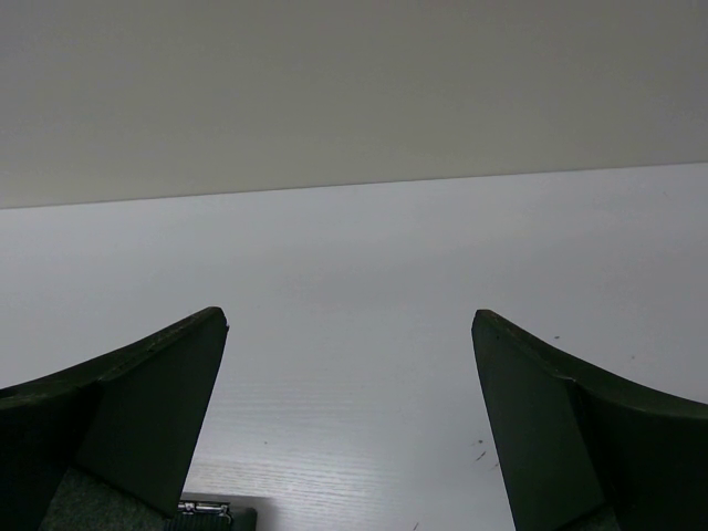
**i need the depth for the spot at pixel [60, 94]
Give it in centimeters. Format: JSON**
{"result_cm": 39.7}

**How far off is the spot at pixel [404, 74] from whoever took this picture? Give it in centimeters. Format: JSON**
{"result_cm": 36.2}

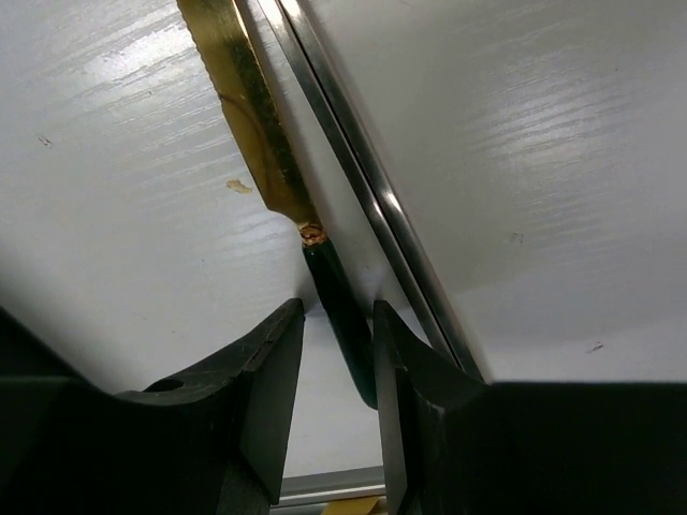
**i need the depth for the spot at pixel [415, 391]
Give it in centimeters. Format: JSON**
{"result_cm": 6.9}

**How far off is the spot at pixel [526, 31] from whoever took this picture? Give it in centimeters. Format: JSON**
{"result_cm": 9.6}

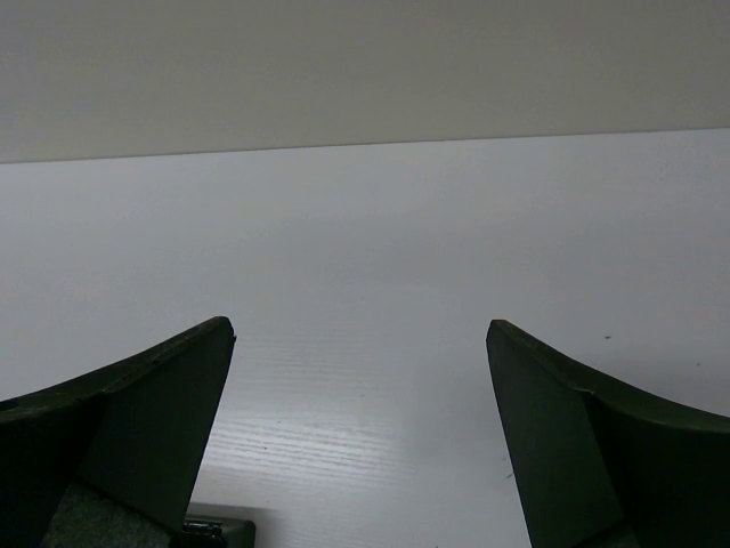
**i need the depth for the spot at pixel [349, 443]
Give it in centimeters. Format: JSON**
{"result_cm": 36.0}

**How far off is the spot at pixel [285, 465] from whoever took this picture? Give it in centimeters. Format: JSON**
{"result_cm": 36.3}

